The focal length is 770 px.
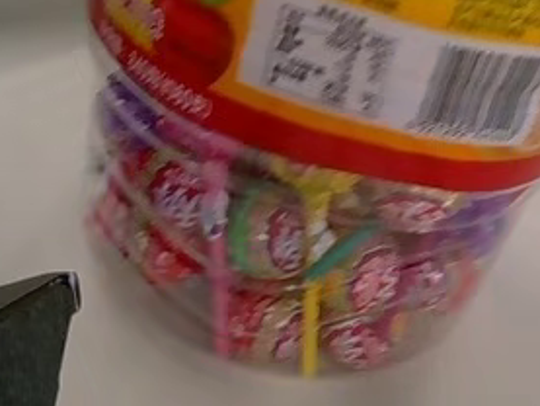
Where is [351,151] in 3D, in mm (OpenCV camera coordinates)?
(17, -11, 157)

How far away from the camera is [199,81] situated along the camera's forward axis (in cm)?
15.8

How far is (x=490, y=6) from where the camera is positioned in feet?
0.44

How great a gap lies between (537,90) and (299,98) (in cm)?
4.6

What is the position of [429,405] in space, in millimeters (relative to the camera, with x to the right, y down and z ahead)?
(44, 55, 208)

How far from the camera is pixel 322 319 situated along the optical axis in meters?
0.19

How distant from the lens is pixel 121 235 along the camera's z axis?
0.21 m

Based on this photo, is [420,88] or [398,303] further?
[398,303]

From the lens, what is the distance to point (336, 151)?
0.517 feet

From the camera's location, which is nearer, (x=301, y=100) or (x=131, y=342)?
(x=301, y=100)

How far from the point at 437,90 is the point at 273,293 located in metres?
0.07

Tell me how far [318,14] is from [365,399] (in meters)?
0.11

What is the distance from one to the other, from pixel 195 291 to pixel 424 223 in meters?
0.06

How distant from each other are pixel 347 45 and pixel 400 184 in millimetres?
35

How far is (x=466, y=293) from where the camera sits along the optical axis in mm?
215

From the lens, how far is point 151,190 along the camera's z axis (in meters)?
0.19

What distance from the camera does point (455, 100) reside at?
0.15 meters

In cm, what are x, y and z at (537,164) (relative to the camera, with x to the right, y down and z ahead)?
(5.9, -0.9, 16.9)

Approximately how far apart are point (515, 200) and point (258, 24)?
0.08 meters

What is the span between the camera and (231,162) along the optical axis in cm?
16.8

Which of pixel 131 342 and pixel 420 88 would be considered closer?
pixel 420 88
